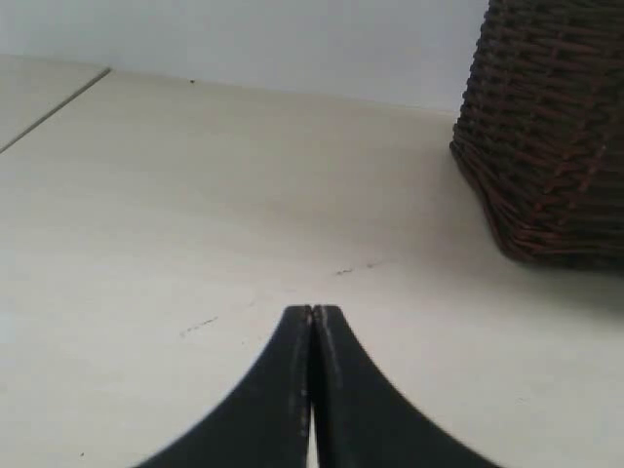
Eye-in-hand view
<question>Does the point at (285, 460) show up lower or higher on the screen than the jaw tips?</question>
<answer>Lower</answer>
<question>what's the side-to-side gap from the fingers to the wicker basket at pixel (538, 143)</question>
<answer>Right by 18.7 cm</answer>
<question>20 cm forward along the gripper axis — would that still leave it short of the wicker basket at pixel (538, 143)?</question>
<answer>Yes</answer>
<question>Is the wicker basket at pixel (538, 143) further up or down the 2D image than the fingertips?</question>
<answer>Up</answer>
